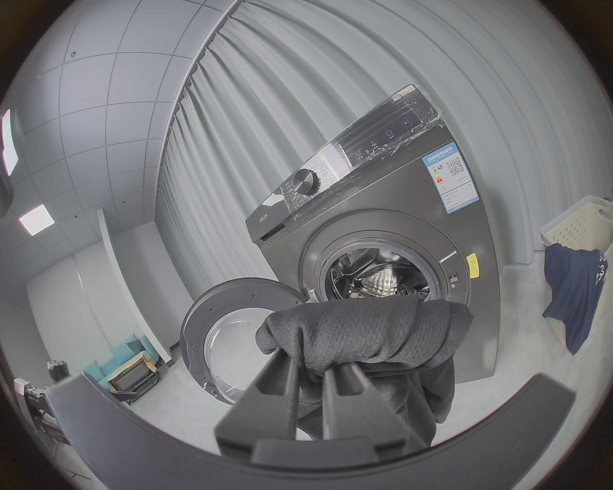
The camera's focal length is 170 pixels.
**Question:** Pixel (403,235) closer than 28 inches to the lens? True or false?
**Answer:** true

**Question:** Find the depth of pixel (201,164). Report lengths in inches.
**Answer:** 54.5 inches

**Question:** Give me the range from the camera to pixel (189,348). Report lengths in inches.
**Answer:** 14.5 inches

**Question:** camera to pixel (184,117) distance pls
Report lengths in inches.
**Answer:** 53.1 inches

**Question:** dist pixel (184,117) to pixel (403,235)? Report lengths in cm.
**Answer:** 241.9 centimetres

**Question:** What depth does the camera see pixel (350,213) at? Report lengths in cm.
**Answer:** 35.0 centimetres

